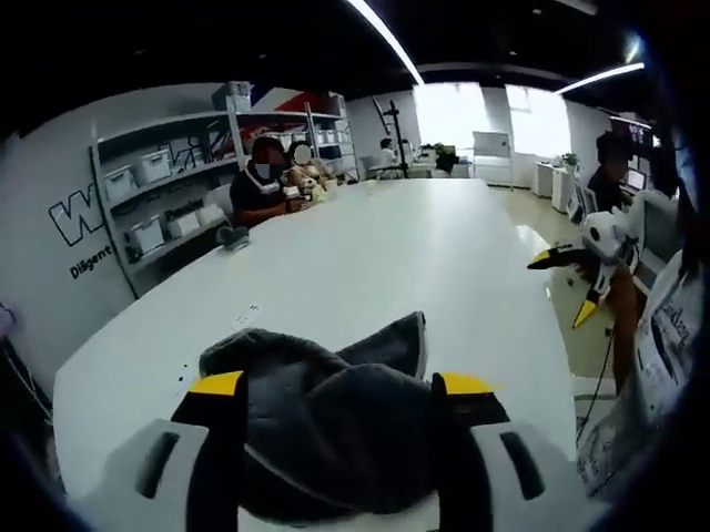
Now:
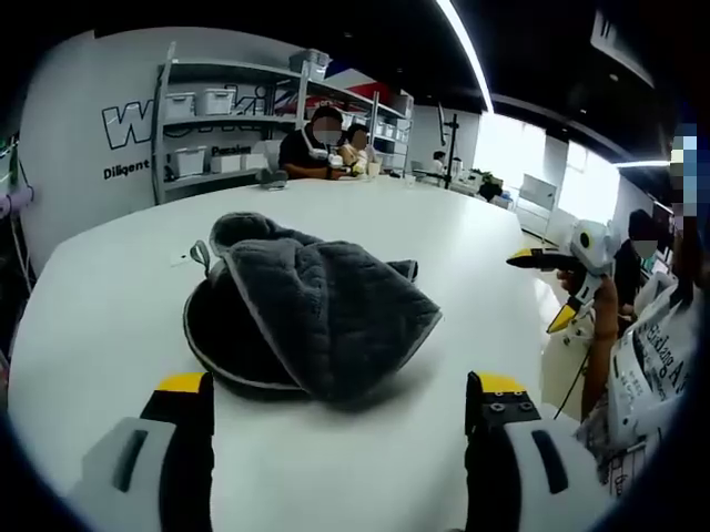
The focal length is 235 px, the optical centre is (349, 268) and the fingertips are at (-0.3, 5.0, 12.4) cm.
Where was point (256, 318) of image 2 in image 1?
[292, 483]
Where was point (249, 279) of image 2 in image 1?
[273, 457]
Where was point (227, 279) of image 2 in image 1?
[257, 460]
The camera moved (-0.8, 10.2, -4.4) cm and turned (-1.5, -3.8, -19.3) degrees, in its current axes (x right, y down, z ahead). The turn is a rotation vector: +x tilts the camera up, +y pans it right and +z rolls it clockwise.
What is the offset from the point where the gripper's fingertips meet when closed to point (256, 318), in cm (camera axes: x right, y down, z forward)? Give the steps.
Match in image 1: (292, 483)
Lens distortion: too large to triangulate
Depth ~ 16.3 cm
Right of the camera ~ -6.9 cm
Down from the camera ~ 3.8 cm
From the fingertips = (right, down, depth) - fingertips = (-6.9, 3.8, 16.3) - (-0.3, 5.0, 12.4) = (-6.6, -1.2, 3.9) cm
Between the fingers? no
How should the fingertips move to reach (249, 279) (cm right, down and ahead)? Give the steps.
Match in image 1: (273, 457)
Lens distortion: too large to triangulate
Depth ~ 17.0 cm
Right of the camera ~ -7.7 cm
Down from the camera ~ 0.9 cm
From the fingertips = (right, down, depth) - fingertips = (-7.7, 0.9, 17.0) - (-0.3, 5.0, 12.4) = (-7.4, -4.1, 4.6) cm
Between the fingers? no
